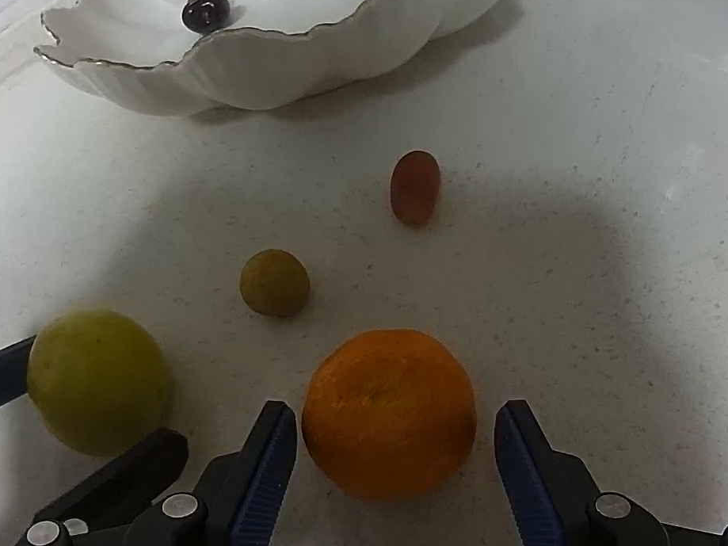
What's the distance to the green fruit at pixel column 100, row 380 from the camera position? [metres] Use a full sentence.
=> The distance between the lens and the green fruit at pixel column 100, row 380 is 0.120 metres.
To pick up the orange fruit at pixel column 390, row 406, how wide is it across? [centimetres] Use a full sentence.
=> In reality, the orange fruit at pixel column 390, row 406 is 4.0 centimetres wide.
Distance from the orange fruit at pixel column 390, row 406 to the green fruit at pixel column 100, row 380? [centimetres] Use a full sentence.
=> The distance separating the green fruit at pixel column 100, row 380 and the orange fruit at pixel column 390, row 406 is roughly 8.5 centimetres.
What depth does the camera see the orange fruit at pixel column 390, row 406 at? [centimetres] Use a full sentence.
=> From the lens, the orange fruit at pixel column 390, row 406 is about 10.1 centimetres away.
